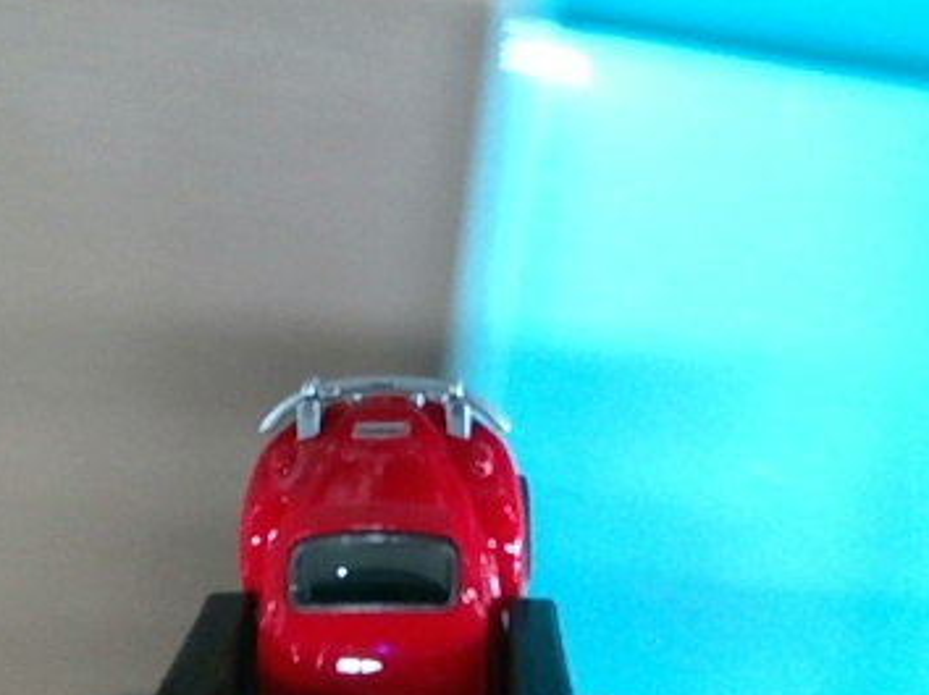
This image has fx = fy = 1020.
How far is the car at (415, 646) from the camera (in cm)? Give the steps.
Real size ≈ 3.5 cm
Edge pixels: (258, 646), (502, 646)
Size in the image = 502 - 258 = 244 px
Depth = focal length · real size / size in the image = 1020 · 3.5 / 244 = 14.6 cm
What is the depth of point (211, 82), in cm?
33.8
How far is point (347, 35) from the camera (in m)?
0.339
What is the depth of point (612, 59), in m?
0.344
